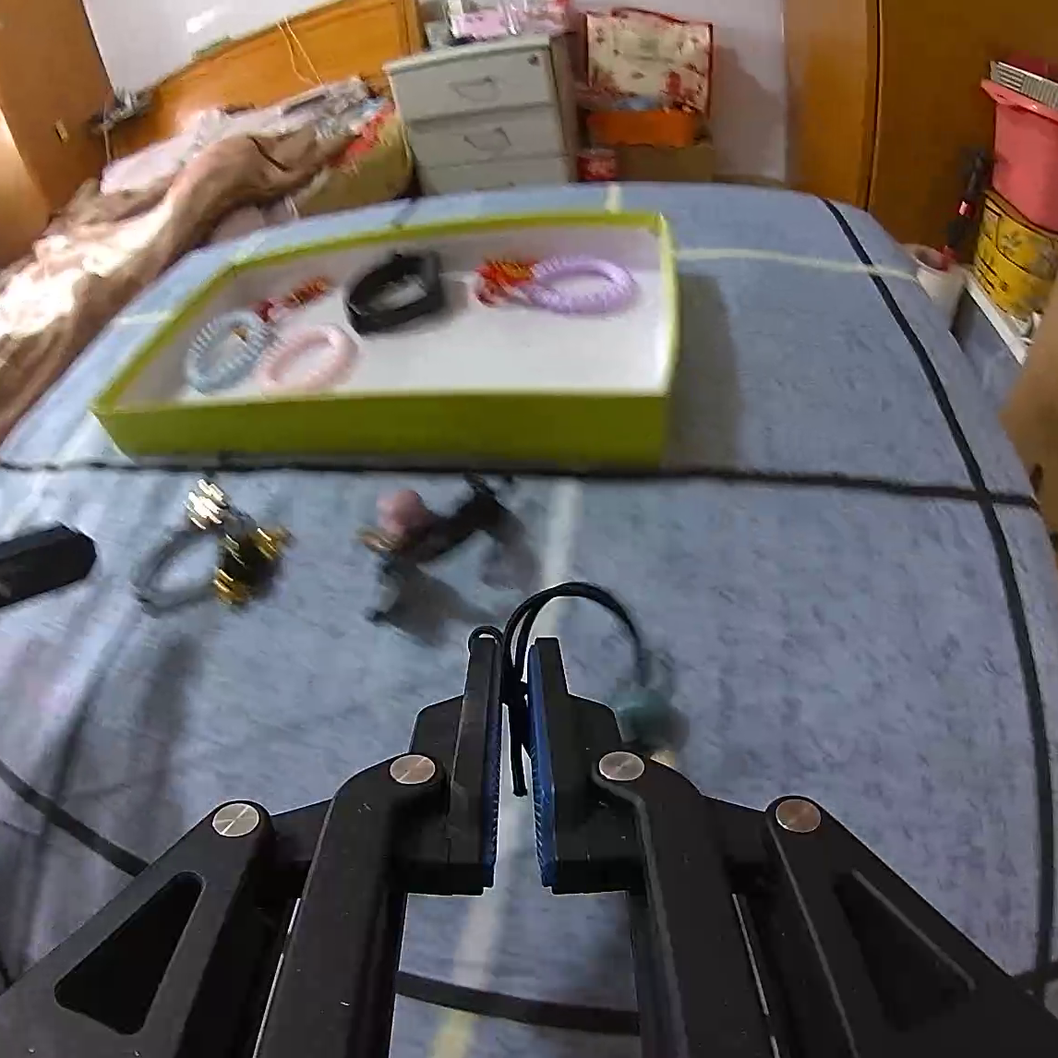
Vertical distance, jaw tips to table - 0.8 in
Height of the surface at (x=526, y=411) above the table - 0.9 in
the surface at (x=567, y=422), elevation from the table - 0.8 in
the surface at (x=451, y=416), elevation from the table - 0.9 in
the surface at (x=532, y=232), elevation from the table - 0.9 in
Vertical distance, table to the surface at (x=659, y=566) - 0.0 in
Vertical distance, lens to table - 5.6 in
